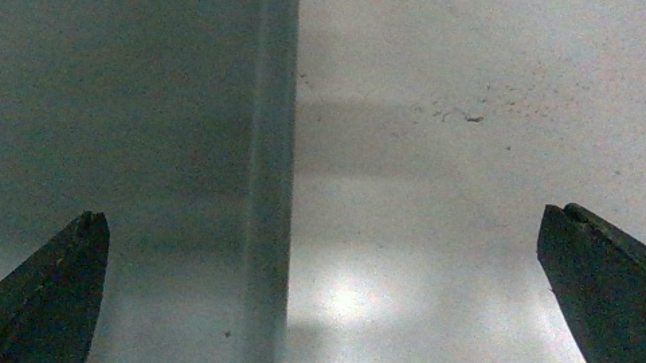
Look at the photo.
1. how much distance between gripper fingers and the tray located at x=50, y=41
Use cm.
approximately 9.3 centimetres
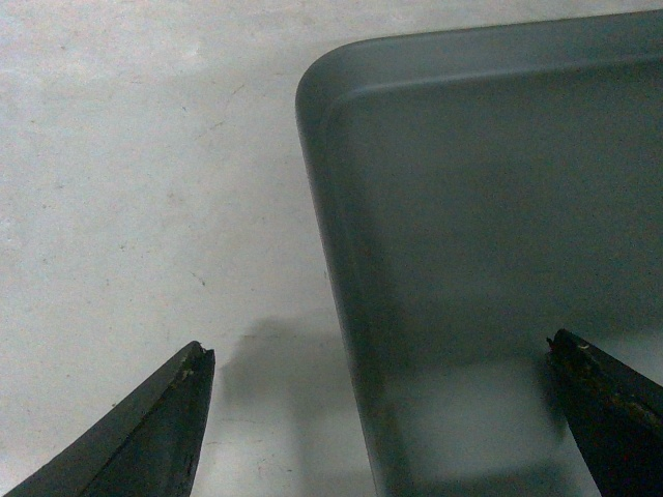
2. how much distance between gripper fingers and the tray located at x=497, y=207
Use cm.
approximately 6.3 centimetres
